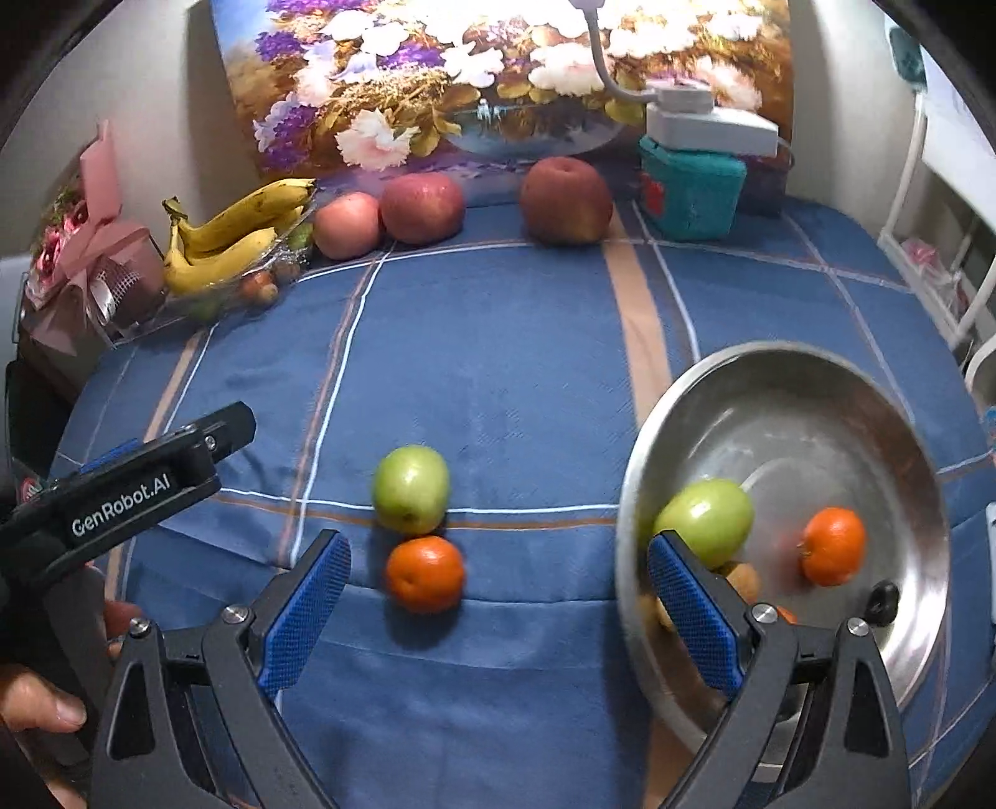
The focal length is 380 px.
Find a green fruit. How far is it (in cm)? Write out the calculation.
Position in the image: (413, 476)
Opposite edges: (405, 535), (415, 445)
Apparent size = sqrt((415 - 405)^2 + (535 - 445)^2) = 91 px
True size ≈ 4.2 cm
Distance = focal length * true size / apparent size = 380 * 4.2 / 91 = 17.5 cm
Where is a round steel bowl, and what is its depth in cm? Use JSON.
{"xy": [786, 419], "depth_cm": 18.2}
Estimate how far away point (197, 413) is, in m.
0.261
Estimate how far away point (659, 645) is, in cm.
12.9
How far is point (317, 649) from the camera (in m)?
0.161
